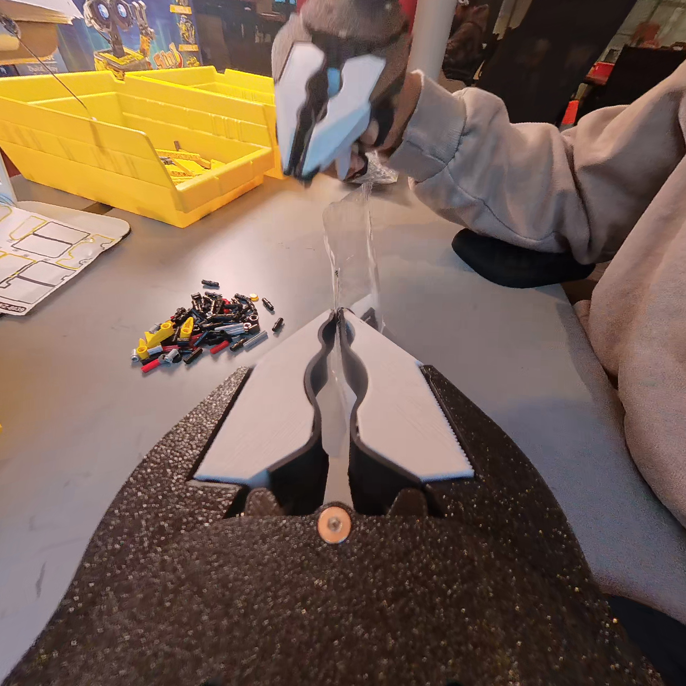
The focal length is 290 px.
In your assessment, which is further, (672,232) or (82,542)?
(672,232)

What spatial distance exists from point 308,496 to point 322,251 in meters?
0.277

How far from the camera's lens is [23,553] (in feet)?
0.471

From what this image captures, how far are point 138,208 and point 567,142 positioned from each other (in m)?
0.517

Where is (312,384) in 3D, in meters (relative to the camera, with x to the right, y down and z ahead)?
(-0.010, 0.014, 0.099)

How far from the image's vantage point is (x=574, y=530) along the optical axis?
0.176 metres

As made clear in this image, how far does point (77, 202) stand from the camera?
0.380 meters

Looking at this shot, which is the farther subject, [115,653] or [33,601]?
[33,601]

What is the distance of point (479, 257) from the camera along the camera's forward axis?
1.171ft

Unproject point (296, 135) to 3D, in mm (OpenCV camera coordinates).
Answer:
(-28, -124, 172)

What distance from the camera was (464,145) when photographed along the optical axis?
11.63 inches

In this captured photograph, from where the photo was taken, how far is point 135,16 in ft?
1.500

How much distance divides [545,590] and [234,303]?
26.6 cm

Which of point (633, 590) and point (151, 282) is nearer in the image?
point (633, 590)

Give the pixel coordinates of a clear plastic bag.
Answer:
[351, 256]

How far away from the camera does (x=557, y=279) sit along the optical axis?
35.4 cm

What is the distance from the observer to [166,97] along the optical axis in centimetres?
44.7

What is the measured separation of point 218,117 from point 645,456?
2.055 feet
